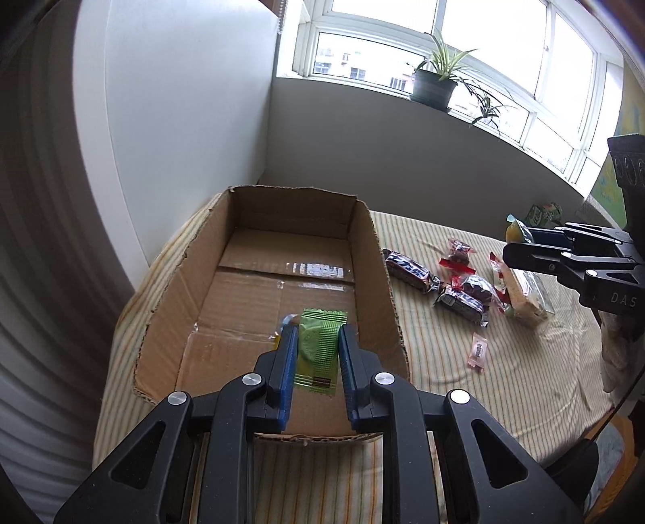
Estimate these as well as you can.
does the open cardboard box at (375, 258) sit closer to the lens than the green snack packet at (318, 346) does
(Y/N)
N
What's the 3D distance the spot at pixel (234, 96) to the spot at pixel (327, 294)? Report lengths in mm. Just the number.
410
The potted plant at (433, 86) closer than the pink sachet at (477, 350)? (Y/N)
N
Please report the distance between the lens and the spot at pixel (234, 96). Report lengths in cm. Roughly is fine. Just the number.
37
